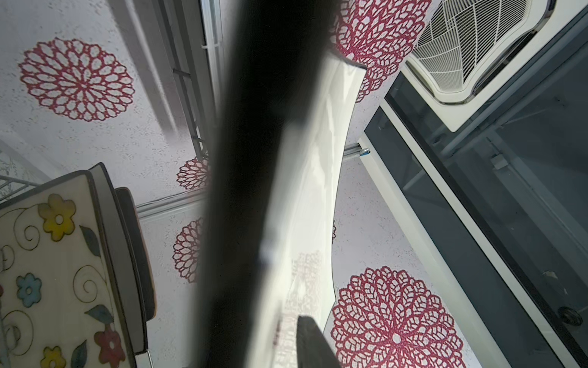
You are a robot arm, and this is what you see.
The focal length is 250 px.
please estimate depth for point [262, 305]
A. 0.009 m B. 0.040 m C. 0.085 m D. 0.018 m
C.
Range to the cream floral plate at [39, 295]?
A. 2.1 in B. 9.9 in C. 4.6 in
B.
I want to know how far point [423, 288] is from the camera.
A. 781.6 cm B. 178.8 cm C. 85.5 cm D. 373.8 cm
C.
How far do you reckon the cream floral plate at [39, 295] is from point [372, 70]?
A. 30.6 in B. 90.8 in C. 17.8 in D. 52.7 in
A.
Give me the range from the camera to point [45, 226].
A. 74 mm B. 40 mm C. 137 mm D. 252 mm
D.
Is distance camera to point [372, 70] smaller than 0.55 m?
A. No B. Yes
A.
